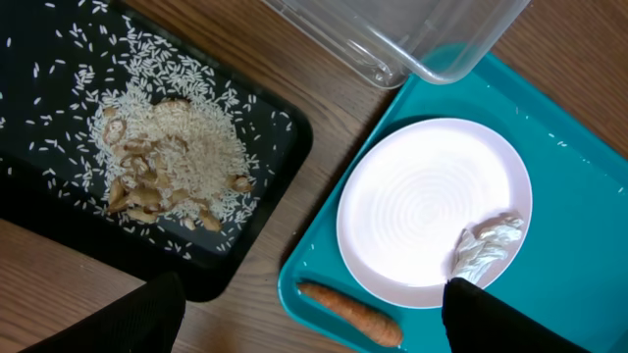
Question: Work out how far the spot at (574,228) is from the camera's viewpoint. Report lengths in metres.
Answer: Looks like 0.332 meters.

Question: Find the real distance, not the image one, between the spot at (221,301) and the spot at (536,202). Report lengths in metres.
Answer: Roughly 0.333 meters in a straight line.

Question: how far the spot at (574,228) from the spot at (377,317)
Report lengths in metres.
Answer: Straight line: 0.228 meters.

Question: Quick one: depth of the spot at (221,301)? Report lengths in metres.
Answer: Roughly 0.317 meters.

